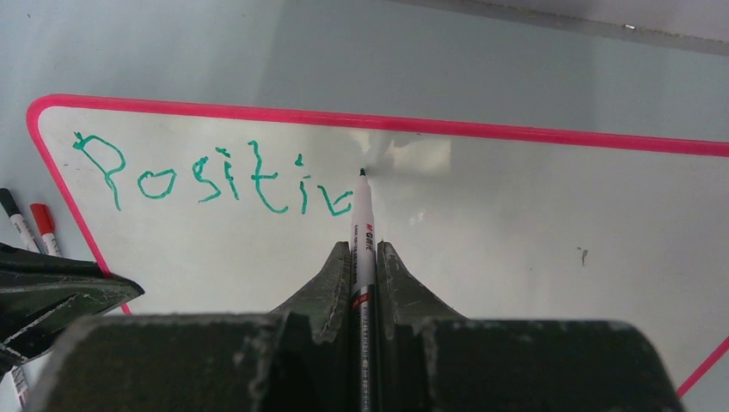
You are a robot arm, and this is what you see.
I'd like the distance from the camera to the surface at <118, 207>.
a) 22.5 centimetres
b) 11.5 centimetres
a
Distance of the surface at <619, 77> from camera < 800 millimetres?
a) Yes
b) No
a
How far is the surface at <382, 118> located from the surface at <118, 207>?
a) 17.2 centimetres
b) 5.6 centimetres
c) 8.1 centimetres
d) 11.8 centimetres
a
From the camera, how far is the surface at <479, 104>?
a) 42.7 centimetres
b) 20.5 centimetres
a
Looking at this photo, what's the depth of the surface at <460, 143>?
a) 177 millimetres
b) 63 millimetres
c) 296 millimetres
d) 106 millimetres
a
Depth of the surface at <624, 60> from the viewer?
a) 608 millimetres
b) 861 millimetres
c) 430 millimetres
c
